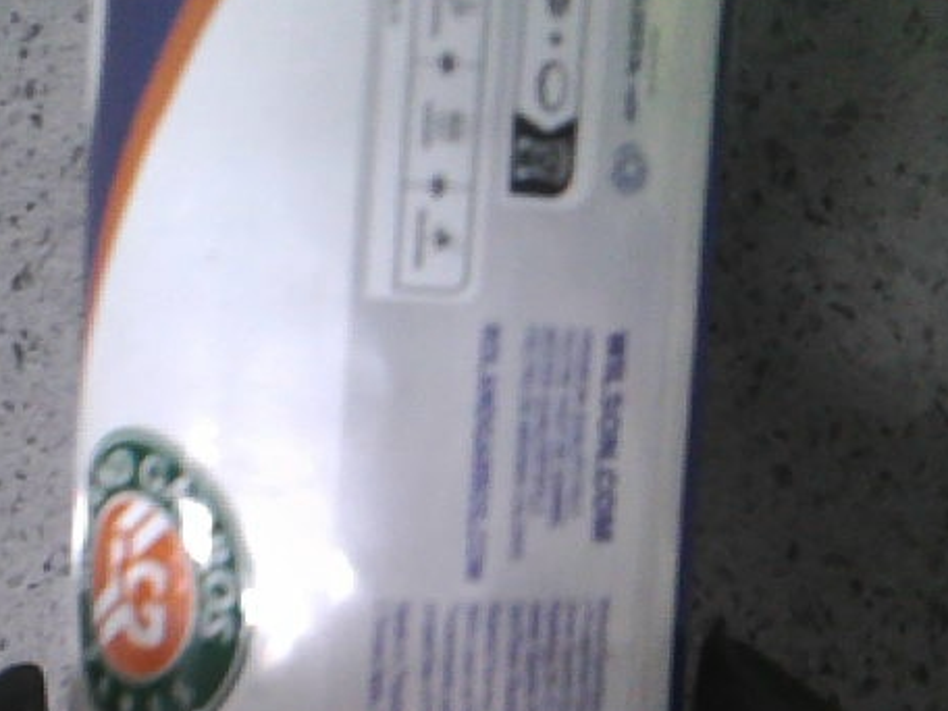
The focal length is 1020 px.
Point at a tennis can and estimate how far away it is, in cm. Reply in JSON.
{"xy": [391, 475], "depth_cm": 9.0}
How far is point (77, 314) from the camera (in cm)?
17.8
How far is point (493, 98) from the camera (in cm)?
8.8
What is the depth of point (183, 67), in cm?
9.2
